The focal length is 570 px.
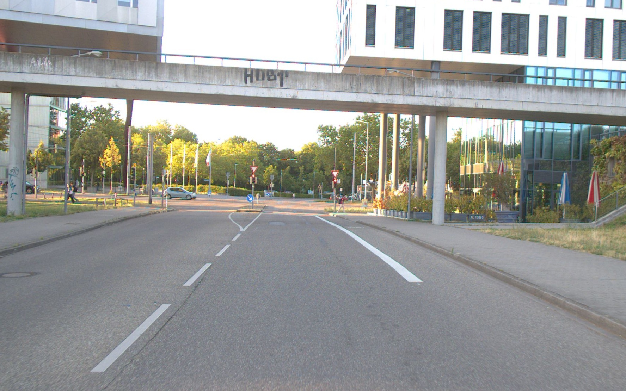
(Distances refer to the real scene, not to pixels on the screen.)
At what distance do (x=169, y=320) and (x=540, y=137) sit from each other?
46211mm

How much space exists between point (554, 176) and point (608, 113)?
1213 centimetres

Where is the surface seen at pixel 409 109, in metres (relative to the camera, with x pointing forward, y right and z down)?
(29.01, 4.95, -4.23)

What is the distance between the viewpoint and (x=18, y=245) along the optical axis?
14608 mm

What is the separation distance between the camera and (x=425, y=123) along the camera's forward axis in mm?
46576

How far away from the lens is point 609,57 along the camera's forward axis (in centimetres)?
3951

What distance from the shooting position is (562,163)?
39.5 meters

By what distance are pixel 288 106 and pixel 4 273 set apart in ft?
67.3

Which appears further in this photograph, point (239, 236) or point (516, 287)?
point (239, 236)

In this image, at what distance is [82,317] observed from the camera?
22.6ft

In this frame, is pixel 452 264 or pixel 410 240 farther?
pixel 410 240

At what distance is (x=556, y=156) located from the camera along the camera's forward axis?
44.7m

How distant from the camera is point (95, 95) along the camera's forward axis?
29186 millimetres

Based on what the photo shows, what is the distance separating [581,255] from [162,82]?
20.0 m

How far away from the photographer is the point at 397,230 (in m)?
21.3

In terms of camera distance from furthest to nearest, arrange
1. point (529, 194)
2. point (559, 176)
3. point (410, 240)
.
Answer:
point (529, 194)
point (559, 176)
point (410, 240)

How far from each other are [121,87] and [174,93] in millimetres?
2382

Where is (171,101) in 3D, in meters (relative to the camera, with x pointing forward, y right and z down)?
(29.86, -7.37, -4.66)

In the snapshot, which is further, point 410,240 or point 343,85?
point 343,85

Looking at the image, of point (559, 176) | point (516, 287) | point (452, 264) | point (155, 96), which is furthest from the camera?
point (559, 176)

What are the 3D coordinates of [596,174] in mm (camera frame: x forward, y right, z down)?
(38968, 19689, -1398)

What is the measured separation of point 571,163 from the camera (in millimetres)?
39428

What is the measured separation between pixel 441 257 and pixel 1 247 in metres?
10.5
